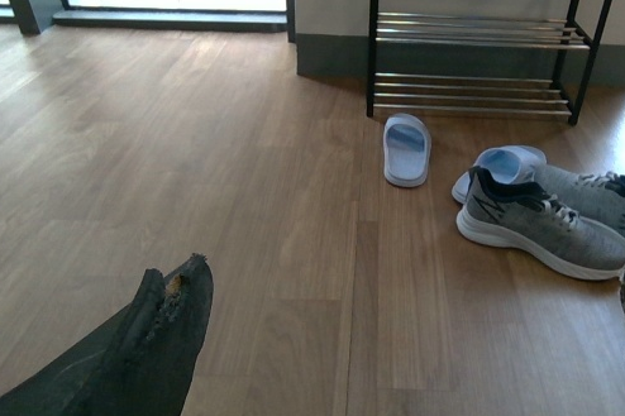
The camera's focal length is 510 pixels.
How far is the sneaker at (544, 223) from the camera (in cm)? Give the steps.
Real size ≈ 9.8 cm
Edge pixels: (533, 255), (555, 197)
Size in pixels = sqrt((555 - 533)^2 + (255 - 197)^2) = 62 px
Distance = focal length * real size / size in pixels = 510 * 9.8 / 62 = 80.6 cm
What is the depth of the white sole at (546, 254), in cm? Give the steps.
Real size ≈ 24.9 cm
Edge pixels: (456, 220), (610, 279)
Size in pixels = sqrt((610 - 456)^2 + (279 - 220)^2) = 165 px
Distance = focal length * real size / size in pixels = 510 * 24.9 / 165 = 77.0 cm
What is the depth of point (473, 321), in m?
0.709
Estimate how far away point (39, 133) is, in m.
1.138
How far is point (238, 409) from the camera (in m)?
0.599
